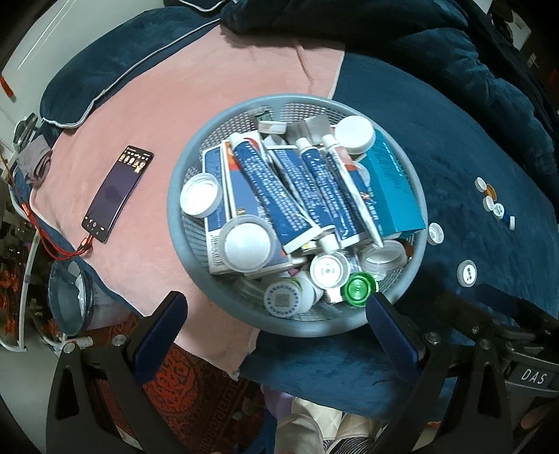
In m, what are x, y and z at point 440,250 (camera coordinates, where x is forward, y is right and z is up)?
(0.241, 0.227, -0.024)

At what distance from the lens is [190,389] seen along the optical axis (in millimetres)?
577

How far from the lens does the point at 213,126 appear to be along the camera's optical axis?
0.656 feet

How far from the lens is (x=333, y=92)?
33.6cm

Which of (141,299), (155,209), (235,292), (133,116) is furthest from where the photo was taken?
(133,116)

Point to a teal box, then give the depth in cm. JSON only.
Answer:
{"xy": [394, 182], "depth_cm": 17.3}

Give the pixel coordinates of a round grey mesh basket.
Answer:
[195,279]

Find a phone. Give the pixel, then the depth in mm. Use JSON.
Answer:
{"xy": [117, 194], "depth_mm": 249}

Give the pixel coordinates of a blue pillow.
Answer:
[104, 69]

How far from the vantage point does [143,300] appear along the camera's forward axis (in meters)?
0.22

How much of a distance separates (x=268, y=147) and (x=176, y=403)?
35.21 inches

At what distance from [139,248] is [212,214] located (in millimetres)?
143

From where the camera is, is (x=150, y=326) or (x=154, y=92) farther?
(x=154, y=92)

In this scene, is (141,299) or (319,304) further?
(141,299)

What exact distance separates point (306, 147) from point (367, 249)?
9.8cm

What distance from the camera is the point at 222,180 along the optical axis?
180mm

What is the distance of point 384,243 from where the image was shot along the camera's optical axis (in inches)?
6.10

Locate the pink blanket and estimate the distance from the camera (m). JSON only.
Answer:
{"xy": [147, 104], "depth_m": 0.303}

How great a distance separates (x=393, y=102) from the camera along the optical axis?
13.38 inches

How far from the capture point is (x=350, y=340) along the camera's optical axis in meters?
0.21

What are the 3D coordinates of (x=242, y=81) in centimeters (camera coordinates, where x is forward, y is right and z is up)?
(33.5, -7.0, 29.3)

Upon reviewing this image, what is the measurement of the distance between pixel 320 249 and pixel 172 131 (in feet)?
0.97

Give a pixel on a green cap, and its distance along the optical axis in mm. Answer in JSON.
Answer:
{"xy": [359, 290], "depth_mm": 167}
